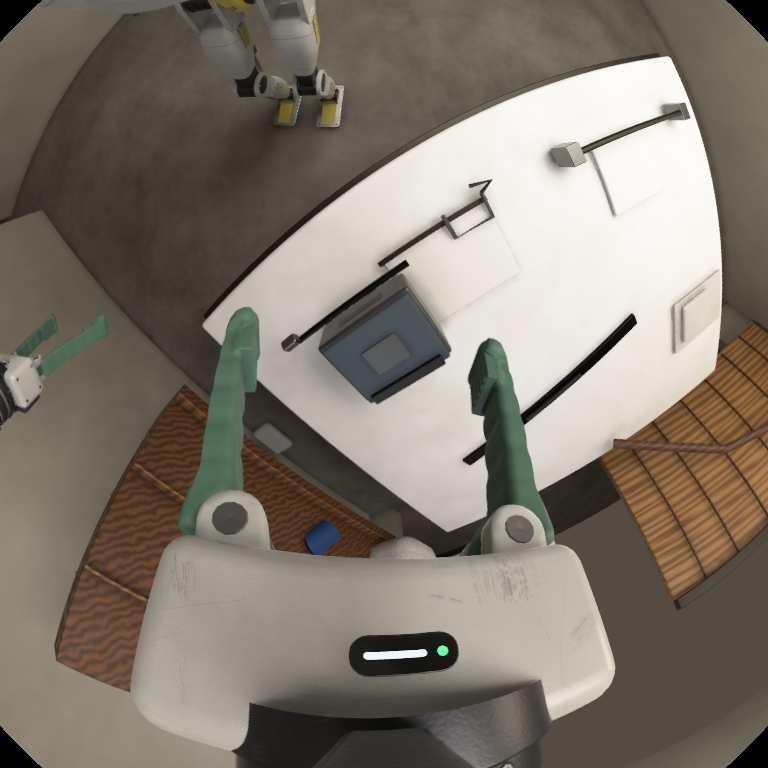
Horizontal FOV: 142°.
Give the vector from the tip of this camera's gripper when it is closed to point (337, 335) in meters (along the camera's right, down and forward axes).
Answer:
(-0.106, -0.097, 0.579)

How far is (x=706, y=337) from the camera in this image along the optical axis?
3.099ft

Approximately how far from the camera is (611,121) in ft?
1.636

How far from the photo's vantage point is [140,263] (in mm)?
1324

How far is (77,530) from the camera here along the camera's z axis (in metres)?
0.742

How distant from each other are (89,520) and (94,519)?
27 millimetres

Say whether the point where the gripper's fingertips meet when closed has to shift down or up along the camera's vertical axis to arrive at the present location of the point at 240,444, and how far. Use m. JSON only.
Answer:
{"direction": "down", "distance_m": 0.045}

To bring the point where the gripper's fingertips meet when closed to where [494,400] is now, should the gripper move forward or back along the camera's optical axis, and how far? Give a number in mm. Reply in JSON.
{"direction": "back", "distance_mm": 38}

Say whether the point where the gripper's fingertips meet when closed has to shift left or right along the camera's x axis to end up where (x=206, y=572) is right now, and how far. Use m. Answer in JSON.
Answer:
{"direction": "left", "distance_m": 0.024}

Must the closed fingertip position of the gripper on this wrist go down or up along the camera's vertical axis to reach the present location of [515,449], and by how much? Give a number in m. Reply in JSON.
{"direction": "down", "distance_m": 0.047}

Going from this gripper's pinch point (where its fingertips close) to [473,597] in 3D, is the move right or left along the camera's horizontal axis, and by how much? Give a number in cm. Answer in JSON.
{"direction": "right", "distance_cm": 2.6}

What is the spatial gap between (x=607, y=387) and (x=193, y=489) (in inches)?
56.11

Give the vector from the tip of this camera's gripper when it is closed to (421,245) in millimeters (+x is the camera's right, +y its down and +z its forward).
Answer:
(106, -337, 571)

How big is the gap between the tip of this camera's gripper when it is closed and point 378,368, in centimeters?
61.2

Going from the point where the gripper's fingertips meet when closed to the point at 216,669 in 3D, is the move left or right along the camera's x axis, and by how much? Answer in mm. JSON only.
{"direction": "left", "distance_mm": 18}

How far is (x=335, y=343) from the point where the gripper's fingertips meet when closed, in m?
0.590

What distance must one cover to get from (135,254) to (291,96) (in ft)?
4.020

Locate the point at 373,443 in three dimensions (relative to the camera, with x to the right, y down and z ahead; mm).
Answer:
(-40, 228, 1175)

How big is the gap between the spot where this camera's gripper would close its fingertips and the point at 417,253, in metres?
0.672

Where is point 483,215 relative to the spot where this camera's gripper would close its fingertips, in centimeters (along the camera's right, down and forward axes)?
(26.8, -41.8, 52.4)
